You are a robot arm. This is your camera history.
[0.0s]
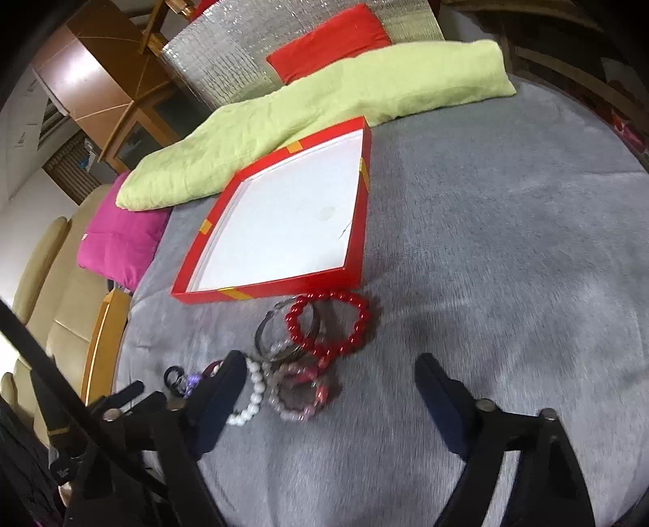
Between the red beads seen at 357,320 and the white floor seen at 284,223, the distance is 160mm.
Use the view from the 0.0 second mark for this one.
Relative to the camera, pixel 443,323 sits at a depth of 151mm.
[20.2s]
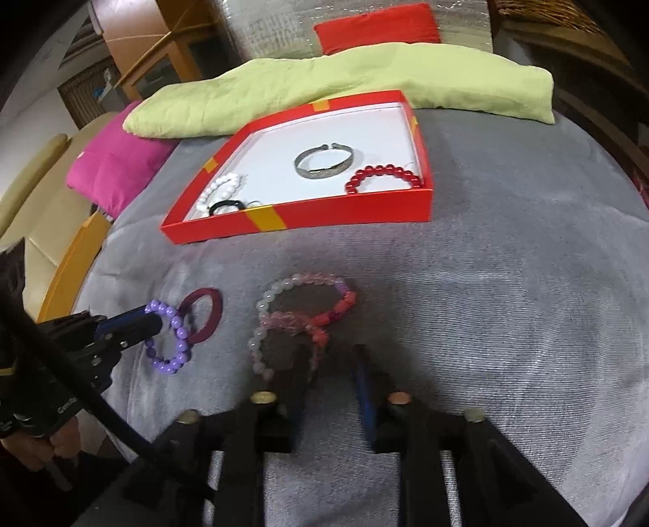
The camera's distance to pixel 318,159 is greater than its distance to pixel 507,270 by 110mm.
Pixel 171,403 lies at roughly 145mm from the camera.
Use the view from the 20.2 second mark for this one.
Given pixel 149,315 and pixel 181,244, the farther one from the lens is pixel 181,244.
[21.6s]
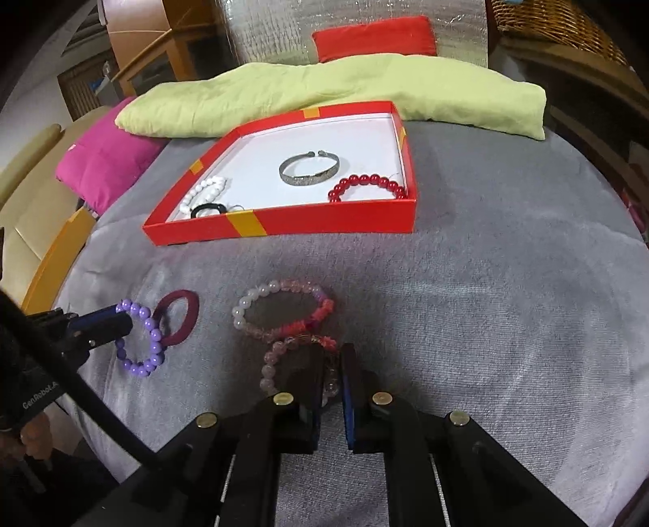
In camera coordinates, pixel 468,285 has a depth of 140mm.
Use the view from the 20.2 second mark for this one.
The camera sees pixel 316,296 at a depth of 158mm.
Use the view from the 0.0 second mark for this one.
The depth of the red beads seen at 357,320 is 180mm.
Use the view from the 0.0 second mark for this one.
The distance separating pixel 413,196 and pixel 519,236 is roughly 107mm.
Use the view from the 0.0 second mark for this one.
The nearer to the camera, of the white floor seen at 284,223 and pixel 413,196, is pixel 413,196.
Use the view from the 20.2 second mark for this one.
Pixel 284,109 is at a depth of 340mm.
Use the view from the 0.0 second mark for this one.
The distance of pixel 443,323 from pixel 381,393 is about 61mm.
